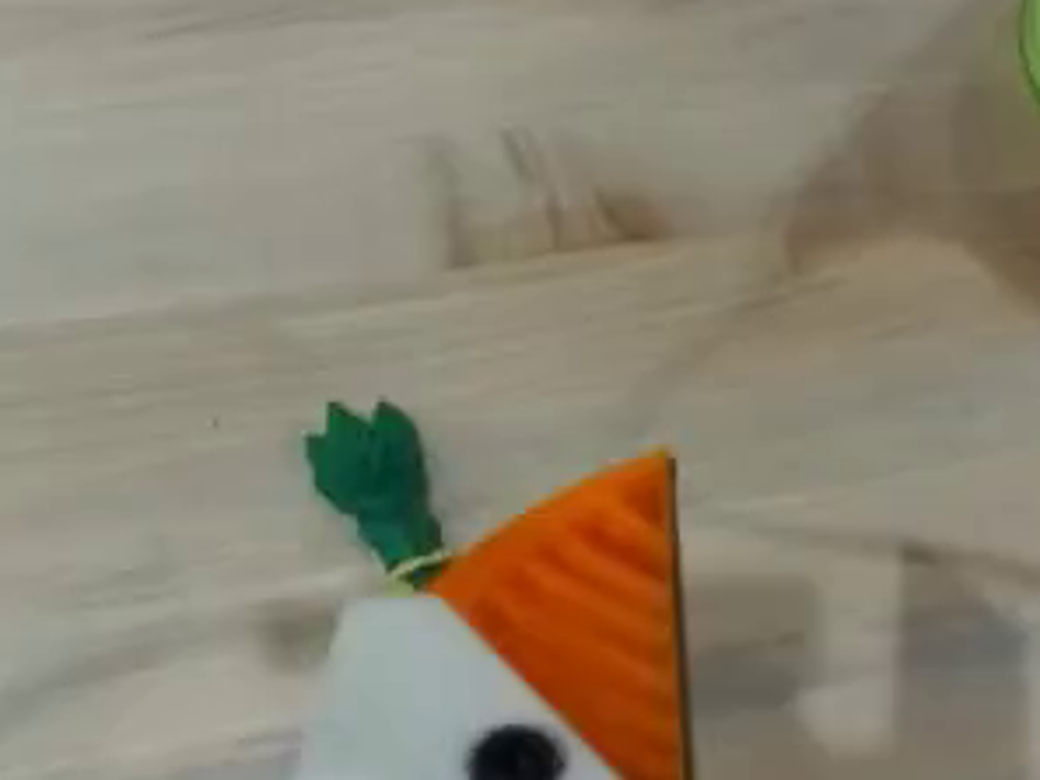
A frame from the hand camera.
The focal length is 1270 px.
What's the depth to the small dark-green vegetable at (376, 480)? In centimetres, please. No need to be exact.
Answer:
approximately 39 centimetres
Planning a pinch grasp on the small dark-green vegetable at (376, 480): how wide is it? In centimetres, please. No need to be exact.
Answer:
approximately 3 centimetres
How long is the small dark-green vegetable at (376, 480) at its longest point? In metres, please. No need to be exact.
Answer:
approximately 0.05 metres
